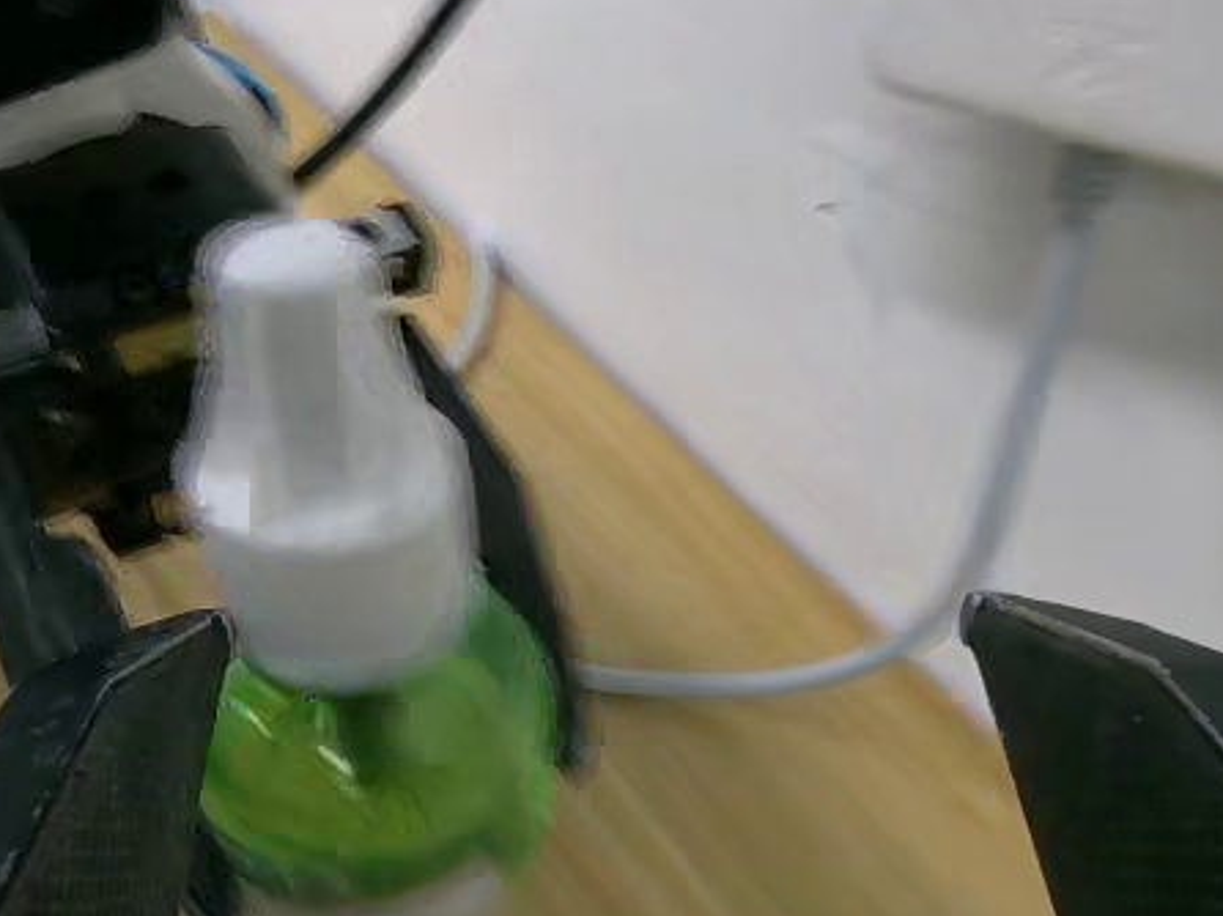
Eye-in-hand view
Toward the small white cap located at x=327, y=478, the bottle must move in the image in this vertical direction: up.
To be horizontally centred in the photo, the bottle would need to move right.
